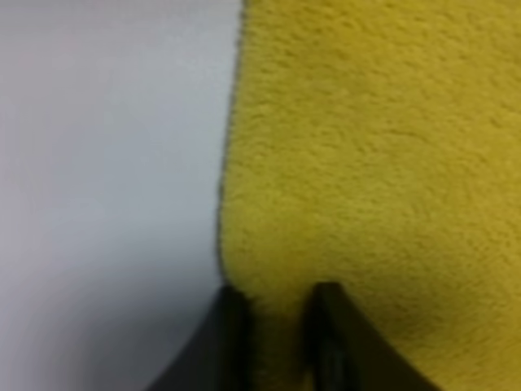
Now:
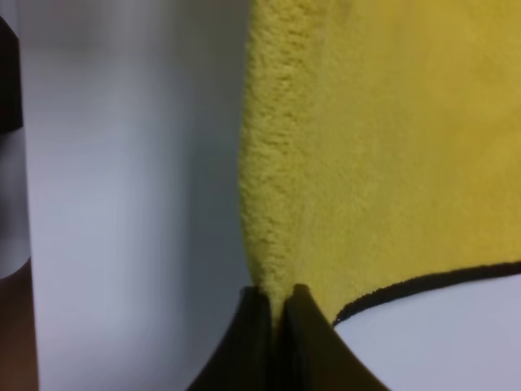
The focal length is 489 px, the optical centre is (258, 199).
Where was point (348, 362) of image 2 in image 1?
on the gripper
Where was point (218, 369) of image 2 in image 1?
on the gripper
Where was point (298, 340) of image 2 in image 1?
on the gripper
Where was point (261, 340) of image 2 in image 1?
on the gripper
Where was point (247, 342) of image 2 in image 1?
on the gripper
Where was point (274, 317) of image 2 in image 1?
on the gripper
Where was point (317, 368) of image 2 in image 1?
on the gripper
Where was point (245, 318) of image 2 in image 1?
on the gripper
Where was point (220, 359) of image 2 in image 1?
on the gripper
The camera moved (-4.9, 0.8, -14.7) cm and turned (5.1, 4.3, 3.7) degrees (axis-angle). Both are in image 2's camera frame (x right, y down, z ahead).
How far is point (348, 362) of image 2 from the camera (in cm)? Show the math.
Match in image 1: it moves with the camera, so can't triangulate
Depth ~ 8.4 cm
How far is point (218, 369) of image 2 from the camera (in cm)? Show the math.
Match in image 1: it moves with the camera, so can't triangulate
Depth ~ 8.2 cm
